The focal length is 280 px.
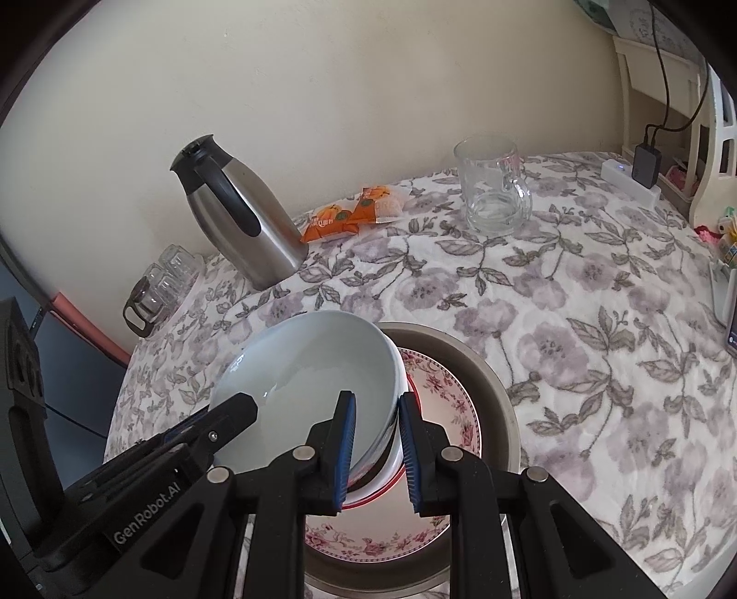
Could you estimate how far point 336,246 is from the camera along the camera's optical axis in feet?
1.46

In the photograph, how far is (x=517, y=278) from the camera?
0.954 feet

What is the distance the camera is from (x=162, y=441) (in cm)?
11.6

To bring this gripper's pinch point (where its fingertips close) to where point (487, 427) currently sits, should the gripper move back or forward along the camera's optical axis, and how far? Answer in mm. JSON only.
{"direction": "forward", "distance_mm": 48}

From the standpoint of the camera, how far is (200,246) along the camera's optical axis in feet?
2.15

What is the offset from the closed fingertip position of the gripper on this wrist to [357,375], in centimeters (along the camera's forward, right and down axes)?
(1.5, -0.9, -1.1)

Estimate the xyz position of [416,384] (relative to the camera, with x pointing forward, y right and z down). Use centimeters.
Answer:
(23.7, 3.7, 5.1)

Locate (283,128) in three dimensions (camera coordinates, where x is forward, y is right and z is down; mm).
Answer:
(429, -175, -379)

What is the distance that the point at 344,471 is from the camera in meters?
0.08

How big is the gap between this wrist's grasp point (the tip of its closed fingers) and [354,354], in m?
0.03

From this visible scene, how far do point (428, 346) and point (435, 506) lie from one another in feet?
0.58

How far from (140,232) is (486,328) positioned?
90.6cm

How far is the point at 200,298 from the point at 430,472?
25.22 inches

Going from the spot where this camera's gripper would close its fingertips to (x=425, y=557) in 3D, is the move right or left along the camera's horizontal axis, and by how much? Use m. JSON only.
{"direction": "right", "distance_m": 0.033}

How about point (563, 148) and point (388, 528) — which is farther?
point (563, 148)

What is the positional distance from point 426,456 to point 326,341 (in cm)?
10.0

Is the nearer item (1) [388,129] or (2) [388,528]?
(2) [388,528]

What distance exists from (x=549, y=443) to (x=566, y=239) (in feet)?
0.83

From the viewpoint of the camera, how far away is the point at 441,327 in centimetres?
29.6

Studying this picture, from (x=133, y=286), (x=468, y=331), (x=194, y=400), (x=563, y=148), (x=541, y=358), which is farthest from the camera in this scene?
(x=133, y=286)

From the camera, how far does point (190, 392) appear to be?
39.2 cm

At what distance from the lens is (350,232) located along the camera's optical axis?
1.440ft

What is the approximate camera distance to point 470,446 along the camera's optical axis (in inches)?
6.96

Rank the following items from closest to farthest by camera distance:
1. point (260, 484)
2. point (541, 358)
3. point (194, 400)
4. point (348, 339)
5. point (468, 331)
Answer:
point (260, 484) < point (348, 339) < point (541, 358) < point (468, 331) < point (194, 400)

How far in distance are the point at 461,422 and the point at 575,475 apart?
11.8cm

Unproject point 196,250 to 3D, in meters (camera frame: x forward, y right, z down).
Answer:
(0.664, -0.498, -0.210)
